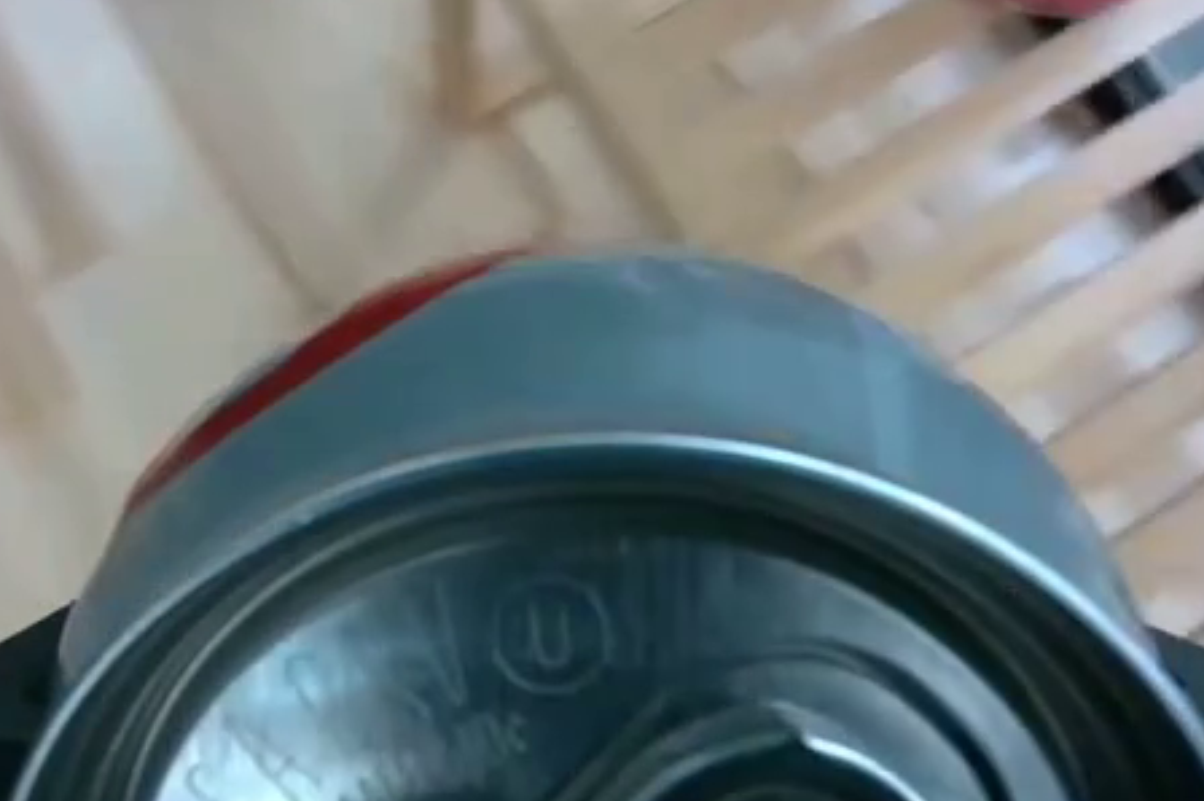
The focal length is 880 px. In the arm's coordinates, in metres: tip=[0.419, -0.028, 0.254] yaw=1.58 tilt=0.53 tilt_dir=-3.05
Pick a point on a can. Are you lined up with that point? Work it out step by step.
Can: pixel (606, 584)
Spot straight below the gripper: (568, 536)
Gap right in the image ~ 0.000 m
Gap up in the image ~ -0.003 m
Image right, in the arm's axes = (cos(yaw), sin(yaw)) = (cos(1.58), sin(1.58)) = (-0.009, 1.000)
Image up, in the arm's axes = (-sin(yaw), cos(yaw)) = (-1.000, -0.009)
Move = gap right * image right + gap up * image up = 0.000 * (-0.009, 1.000) + (-0.003) * (-1.000, -0.009) = (0.003, 0.000) m
Goal = tip + move = (0.419, -0.028) + (0.003, 0.000) = (0.422, -0.028) m
Distance to move = sqrt(0.003**2 + 0.000**2) = 0.003 m
Lined up (within 0.02 m)? 0.003 < 0.02, so yes
